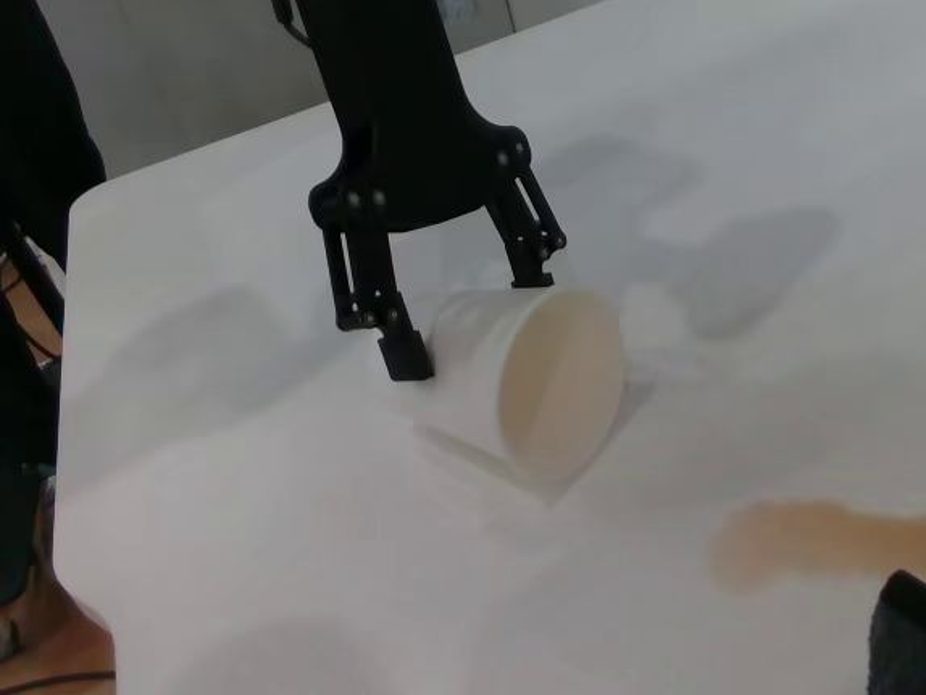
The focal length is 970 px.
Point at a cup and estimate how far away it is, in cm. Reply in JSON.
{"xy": [525, 387], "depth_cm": 35.1}
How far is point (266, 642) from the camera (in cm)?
33.6
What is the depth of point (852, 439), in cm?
35.6
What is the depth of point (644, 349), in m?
0.419
